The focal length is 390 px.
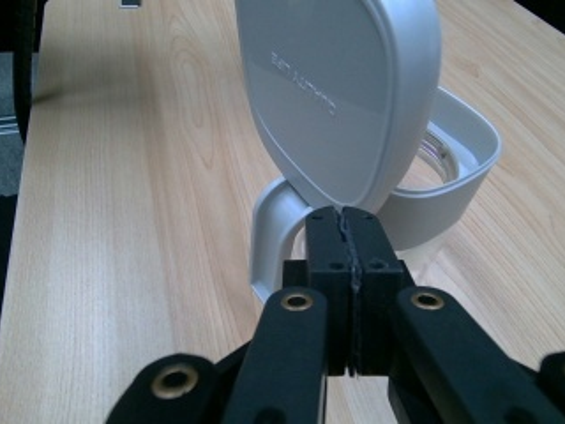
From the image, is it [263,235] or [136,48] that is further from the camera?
[136,48]

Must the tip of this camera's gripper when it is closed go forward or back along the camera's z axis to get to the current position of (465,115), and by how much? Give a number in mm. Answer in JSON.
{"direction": "forward", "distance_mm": 62}

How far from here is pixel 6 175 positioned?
1172mm

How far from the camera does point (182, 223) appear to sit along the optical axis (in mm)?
258

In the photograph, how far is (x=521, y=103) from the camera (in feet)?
1.212

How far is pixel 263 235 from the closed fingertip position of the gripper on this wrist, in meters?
0.062

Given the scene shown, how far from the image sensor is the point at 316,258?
0.083 meters

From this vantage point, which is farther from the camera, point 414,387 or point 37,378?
point 37,378

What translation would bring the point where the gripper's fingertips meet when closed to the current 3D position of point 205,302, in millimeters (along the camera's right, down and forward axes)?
(-59, 45, 111)

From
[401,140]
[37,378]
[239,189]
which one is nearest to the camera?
[401,140]

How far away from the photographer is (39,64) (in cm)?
36.4

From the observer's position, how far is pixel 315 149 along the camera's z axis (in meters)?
0.134

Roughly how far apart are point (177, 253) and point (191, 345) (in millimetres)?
60

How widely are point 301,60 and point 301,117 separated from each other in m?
0.030

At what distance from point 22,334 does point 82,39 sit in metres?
0.307

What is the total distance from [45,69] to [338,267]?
1.263 ft

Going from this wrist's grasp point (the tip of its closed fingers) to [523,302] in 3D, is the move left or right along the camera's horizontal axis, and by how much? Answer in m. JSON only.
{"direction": "right", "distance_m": 0.134}

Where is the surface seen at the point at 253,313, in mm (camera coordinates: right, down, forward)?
(-16, 58, 219)

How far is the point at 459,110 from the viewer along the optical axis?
0.574ft

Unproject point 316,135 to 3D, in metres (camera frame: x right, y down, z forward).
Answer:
(0.012, -0.026, 0.131)

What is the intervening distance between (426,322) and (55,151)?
0.308m

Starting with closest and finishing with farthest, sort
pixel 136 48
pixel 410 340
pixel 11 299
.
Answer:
pixel 410 340 → pixel 11 299 → pixel 136 48

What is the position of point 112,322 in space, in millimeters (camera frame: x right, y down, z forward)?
(-92, 60, 214)

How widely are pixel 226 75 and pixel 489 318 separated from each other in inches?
11.94

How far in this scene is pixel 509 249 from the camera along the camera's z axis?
10.01 inches

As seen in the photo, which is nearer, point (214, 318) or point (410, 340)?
point (410, 340)

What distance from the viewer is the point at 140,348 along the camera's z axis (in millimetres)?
205
